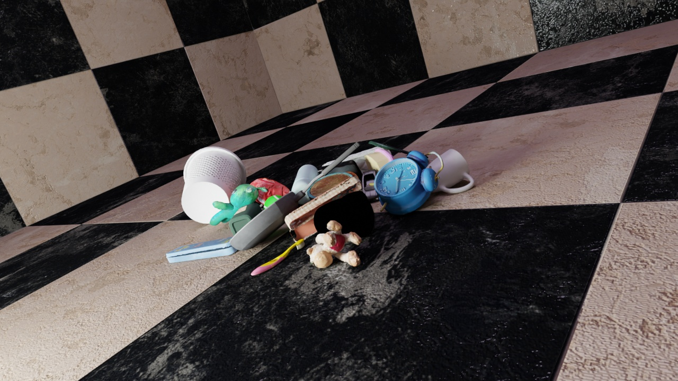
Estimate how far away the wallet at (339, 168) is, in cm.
124.0
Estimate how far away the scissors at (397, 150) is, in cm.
126.5
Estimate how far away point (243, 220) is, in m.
1.181
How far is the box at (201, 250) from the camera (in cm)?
115.4
